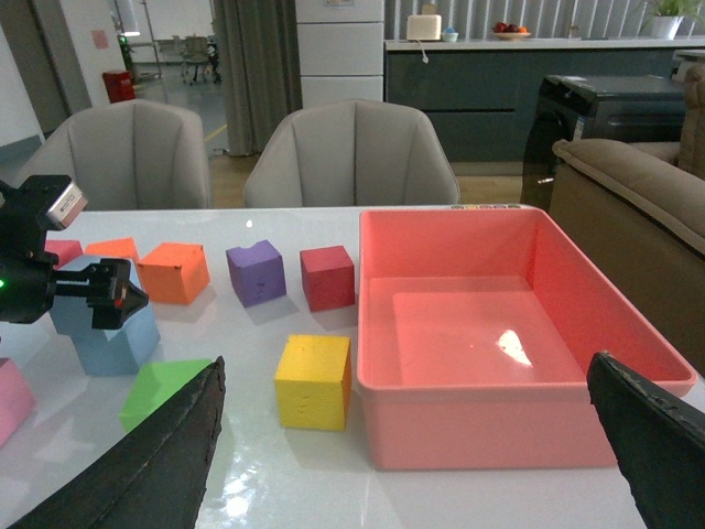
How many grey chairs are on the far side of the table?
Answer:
There are two grey chairs.
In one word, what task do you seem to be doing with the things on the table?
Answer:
Sorting
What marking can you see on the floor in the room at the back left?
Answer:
A yellow line
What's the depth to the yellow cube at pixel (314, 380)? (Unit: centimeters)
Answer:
From where the picture was taken, the yellow cube at pixel (314, 380) is about 37.8 centimetres away.
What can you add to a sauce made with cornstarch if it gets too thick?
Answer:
A little water or stock
